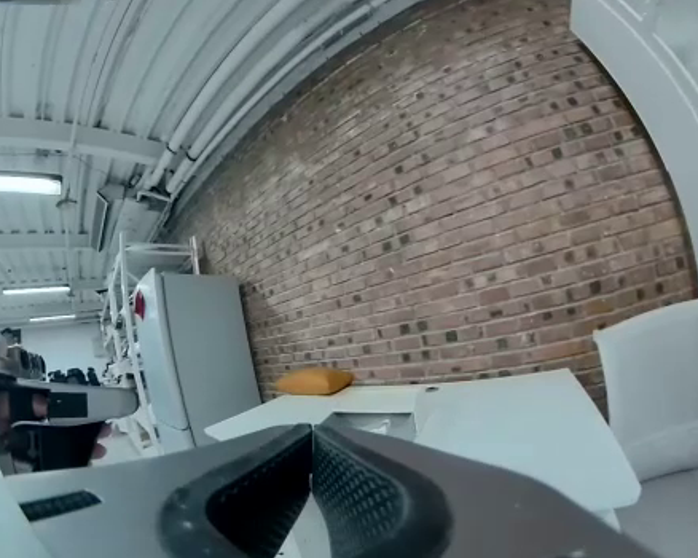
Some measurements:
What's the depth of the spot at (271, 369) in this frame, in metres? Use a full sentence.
The z-distance from the camera to the spot at (271, 369) is 1.39 metres.
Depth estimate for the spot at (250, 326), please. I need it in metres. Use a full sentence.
The distance from the camera to the spot at (250, 326) is 1.50 metres.
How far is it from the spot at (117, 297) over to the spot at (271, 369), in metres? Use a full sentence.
The spot at (271, 369) lies at a distance from the spot at (117, 297) of about 2.30 metres.
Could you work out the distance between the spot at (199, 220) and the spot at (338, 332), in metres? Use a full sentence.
The straight-line distance between the spot at (199, 220) and the spot at (338, 332) is 1.69 metres.
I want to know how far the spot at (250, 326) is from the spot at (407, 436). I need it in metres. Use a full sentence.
The spot at (250, 326) and the spot at (407, 436) sit about 1.28 metres from each other.
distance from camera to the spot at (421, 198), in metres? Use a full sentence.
From the lens, the spot at (421, 198) is about 0.97 metres away.
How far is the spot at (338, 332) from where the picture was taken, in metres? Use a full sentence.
The spot at (338, 332) sits 1.15 metres from the camera.
